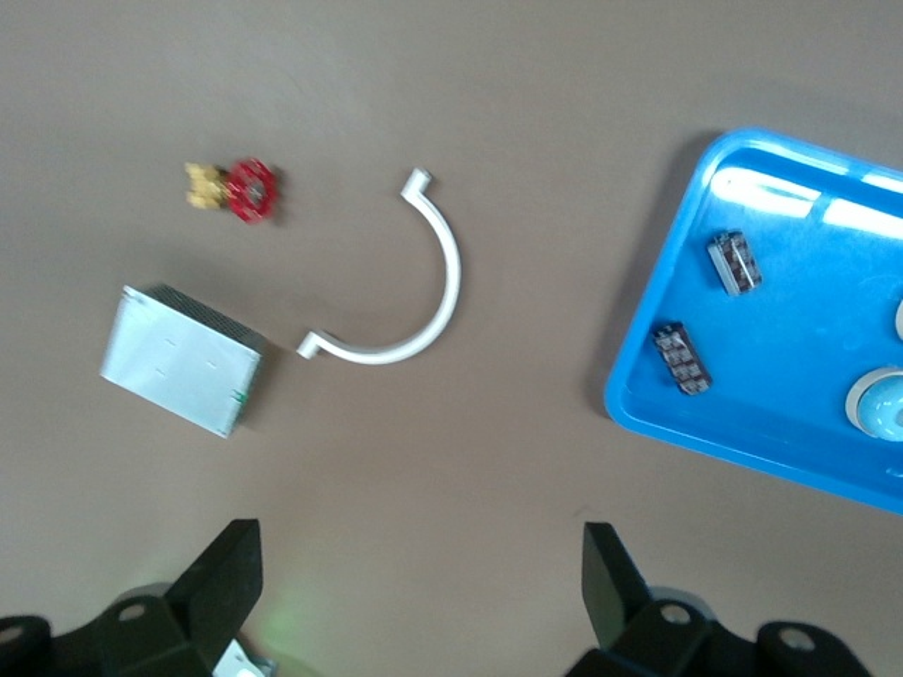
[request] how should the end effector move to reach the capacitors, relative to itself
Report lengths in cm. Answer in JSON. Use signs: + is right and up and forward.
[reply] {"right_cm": 20.0, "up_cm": 2.5, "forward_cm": 30.5}
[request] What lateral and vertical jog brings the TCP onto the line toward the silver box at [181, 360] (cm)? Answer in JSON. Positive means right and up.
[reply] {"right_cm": -24.1, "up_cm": 1.9}
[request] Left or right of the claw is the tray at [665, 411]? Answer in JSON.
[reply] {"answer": "right"}
